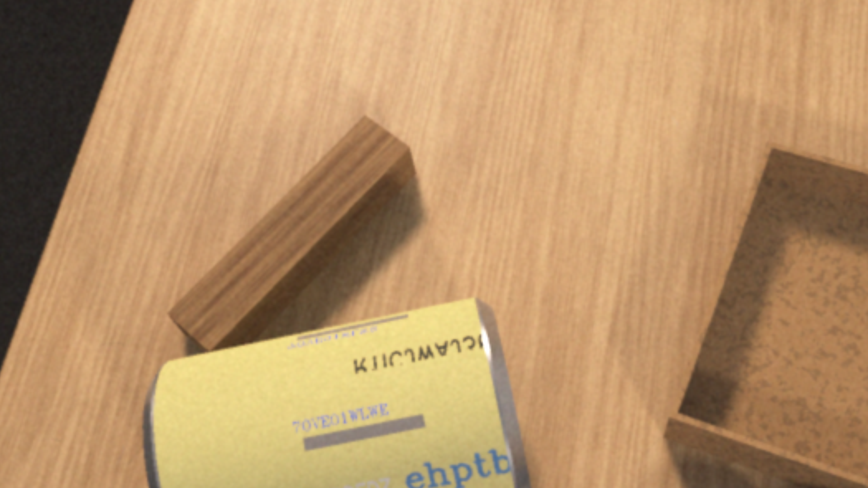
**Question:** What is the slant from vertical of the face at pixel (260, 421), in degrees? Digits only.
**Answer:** 88

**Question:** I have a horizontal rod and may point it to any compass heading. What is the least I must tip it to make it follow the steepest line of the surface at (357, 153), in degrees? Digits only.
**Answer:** 0

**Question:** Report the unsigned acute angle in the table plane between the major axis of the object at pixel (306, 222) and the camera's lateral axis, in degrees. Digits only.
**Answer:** 48

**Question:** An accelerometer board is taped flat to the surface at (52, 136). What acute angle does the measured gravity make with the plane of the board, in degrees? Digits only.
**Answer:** 0

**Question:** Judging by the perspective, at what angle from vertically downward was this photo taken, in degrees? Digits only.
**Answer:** 28

